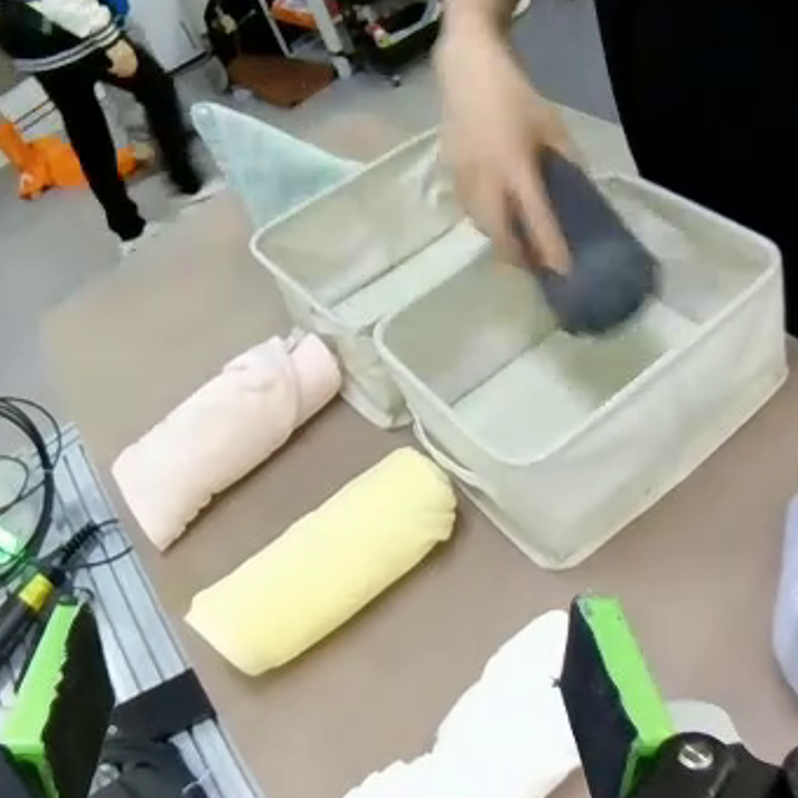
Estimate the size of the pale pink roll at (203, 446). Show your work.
True size ≈ 24.2 cm
Opposite edges: (132, 510), (320, 343)
Size in the image = √((320 − 132)² + (510 − 343)²) = 251 px
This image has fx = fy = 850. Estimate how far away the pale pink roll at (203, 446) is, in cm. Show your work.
Distance = focal length × true size / size in the image = 850 × 24.2 / 251 = 82.0 cm
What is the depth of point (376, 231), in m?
0.936
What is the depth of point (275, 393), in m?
0.796
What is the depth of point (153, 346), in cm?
103.7
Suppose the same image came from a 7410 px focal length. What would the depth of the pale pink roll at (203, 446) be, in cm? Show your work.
Distance = focal length × true size / size in the image = 7410 × 24.2 / 251 = 714.4 cm
